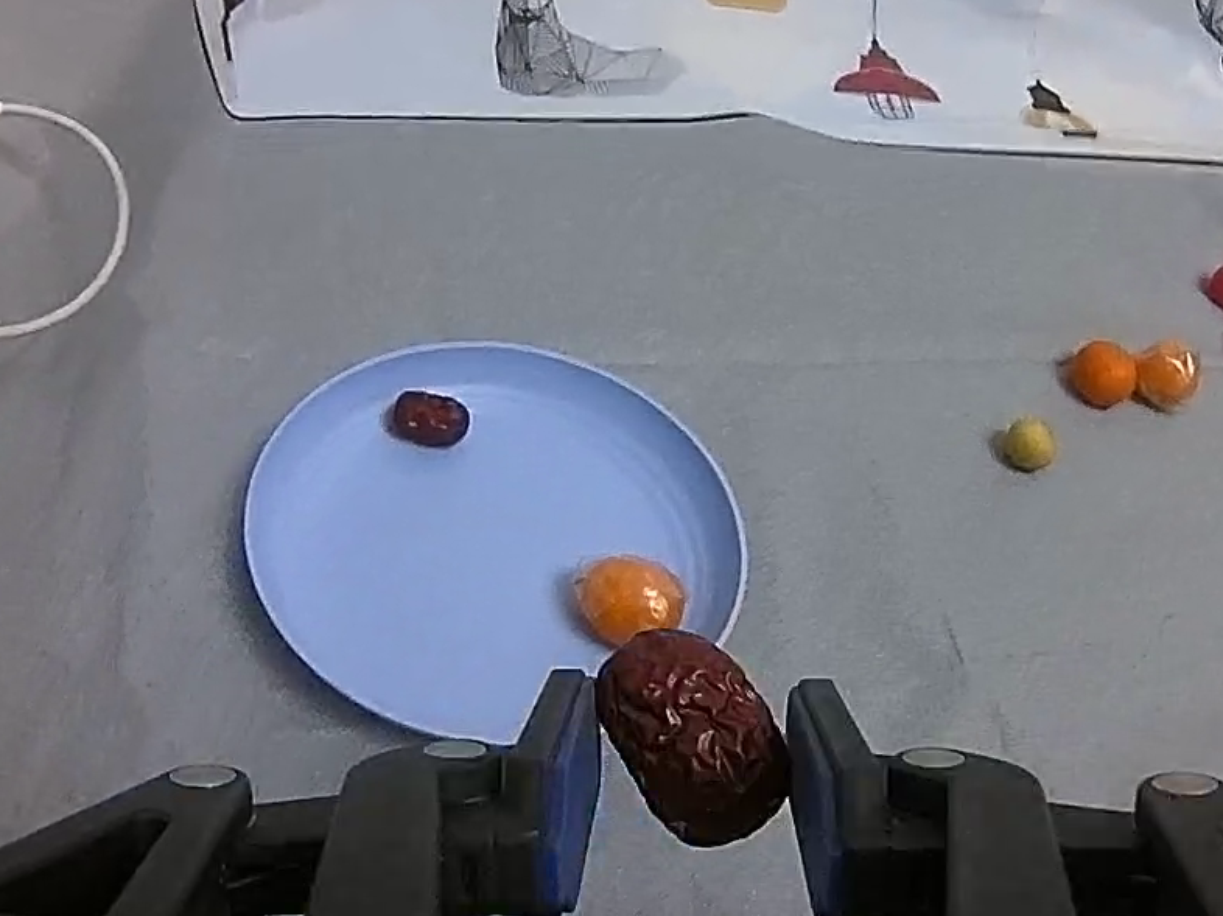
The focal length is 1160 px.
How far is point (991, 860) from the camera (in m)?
0.084
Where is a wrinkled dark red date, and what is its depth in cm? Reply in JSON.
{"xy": [693, 734], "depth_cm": 13.0}
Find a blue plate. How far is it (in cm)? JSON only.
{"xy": [358, 535], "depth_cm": 43.9}
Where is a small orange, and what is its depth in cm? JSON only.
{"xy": [630, 597], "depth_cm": 42.4}
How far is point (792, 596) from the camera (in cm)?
47.6
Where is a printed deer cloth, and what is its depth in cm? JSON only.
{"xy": [890, 8], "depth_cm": 79.5}
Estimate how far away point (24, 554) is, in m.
0.328
